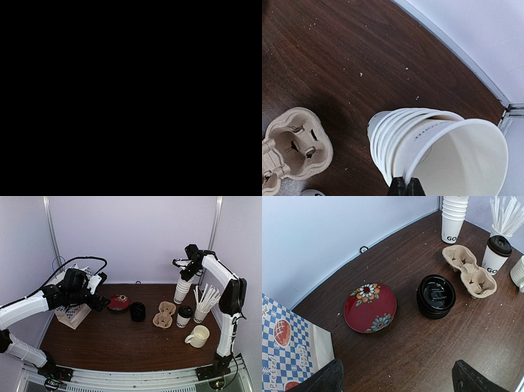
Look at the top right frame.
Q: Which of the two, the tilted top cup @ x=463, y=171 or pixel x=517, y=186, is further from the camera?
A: pixel x=517, y=186
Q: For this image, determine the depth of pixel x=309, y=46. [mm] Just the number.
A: 276
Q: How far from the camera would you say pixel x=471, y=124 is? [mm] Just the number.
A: 102
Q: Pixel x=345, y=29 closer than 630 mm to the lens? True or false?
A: True.
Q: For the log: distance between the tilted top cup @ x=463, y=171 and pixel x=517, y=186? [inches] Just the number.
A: 11
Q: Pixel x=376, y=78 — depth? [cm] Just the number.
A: 30
